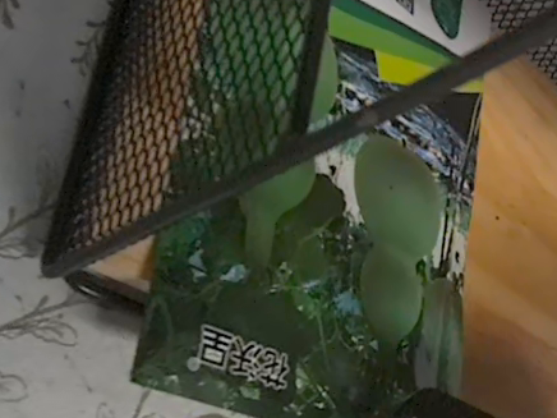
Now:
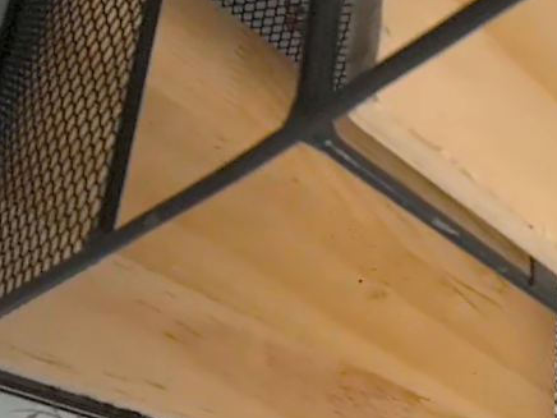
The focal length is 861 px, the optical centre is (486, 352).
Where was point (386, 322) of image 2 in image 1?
[521, 263]
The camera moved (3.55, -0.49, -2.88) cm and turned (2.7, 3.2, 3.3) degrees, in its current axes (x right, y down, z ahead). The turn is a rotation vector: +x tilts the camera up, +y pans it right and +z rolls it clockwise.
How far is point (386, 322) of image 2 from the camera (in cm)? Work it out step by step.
In image 1: (521, 263)
Lens distortion: small, but non-square pixels can throw off triangulation
Depth ≈ 36.5 cm
